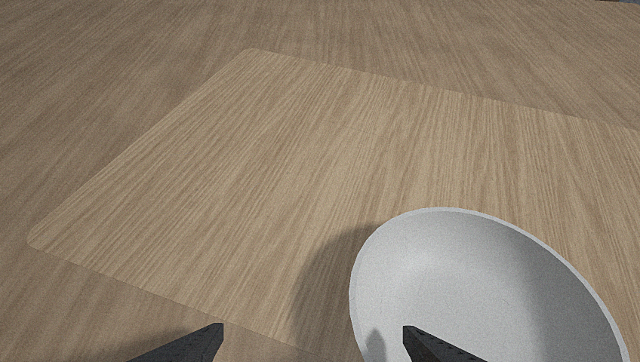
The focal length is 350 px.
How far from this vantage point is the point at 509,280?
7.18 inches

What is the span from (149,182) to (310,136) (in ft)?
0.39

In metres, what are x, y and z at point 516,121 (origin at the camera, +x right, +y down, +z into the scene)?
(0.174, -0.052, 0.306)

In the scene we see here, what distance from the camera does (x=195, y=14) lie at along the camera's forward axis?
1.424 ft

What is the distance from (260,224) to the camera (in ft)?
0.68

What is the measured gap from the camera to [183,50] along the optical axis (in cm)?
36.4

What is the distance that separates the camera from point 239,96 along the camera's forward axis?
30.7cm

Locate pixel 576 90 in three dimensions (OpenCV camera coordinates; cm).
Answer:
(26.4, -9.4, 35.6)

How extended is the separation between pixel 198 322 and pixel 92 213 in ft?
0.33

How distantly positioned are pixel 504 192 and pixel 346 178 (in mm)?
111

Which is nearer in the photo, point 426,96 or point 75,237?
point 75,237

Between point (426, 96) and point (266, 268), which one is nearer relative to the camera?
point (266, 268)

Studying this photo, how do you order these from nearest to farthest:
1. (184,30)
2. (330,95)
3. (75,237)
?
(75,237) → (330,95) → (184,30)

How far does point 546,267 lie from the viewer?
175 millimetres

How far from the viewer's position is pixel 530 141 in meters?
0.29

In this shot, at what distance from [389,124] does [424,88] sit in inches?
3.00

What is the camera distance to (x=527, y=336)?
0.544 ft
